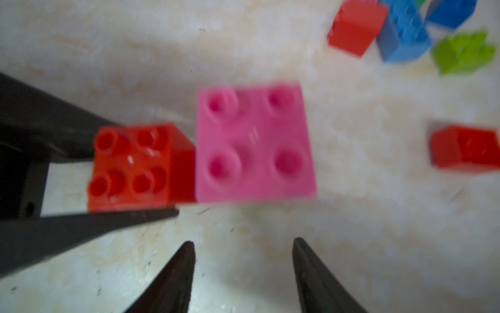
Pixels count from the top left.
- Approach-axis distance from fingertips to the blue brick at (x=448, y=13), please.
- Approx. 17 centimetres.
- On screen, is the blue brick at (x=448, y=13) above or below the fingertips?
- Above.
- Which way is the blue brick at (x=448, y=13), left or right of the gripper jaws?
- Right.
